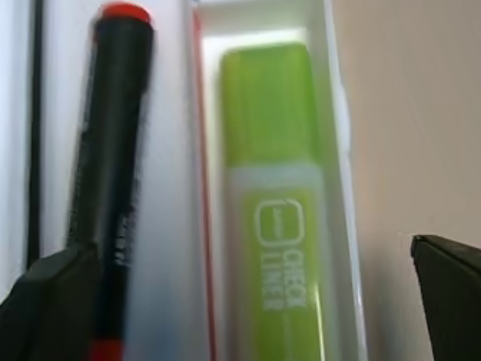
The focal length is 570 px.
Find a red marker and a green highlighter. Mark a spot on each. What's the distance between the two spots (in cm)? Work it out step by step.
Red marker: pixel (102, 221), depth ~ 13.8 cm
Green highlighter: pixel (282, 311), depth ~ 12.9 cm
Offset in the image plane ~ 4.8 cm
Depth offset = 13.8 - 12.9 = 0.9 cm
Straight-line distance = sqrt(offset in the image plane**2 + depth offset**2) = sqrt(4.8**2 + 0.9**2) = 4.9 cm
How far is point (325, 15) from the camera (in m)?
0.162
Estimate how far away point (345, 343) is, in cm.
13.9
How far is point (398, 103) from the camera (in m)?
0.164
